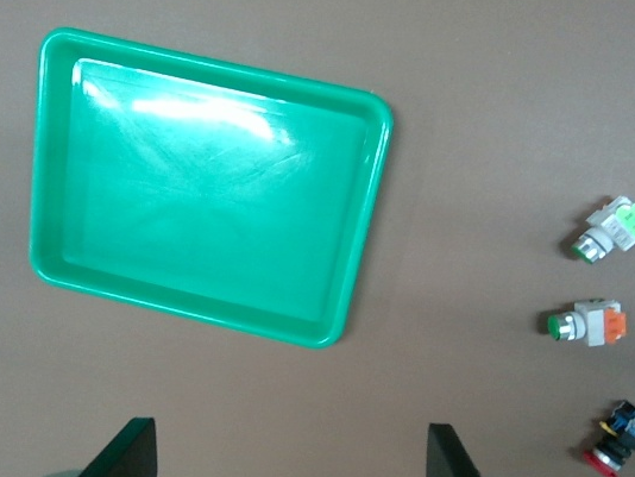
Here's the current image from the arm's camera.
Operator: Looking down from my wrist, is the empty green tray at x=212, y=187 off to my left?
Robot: Yes.
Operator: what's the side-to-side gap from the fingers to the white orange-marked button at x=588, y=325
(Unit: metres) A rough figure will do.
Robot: Right by 0.27 m.
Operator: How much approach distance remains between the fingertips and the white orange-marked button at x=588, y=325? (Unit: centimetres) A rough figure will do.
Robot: 28 cm.
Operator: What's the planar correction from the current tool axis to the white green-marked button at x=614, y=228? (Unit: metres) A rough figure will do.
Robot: Right by 0.28 m, up by 0.08 m.
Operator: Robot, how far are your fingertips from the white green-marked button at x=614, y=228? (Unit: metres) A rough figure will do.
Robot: 0.39 m.
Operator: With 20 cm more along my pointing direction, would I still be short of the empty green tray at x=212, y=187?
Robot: Yes.
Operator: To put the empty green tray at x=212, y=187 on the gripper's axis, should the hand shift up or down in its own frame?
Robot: Up.
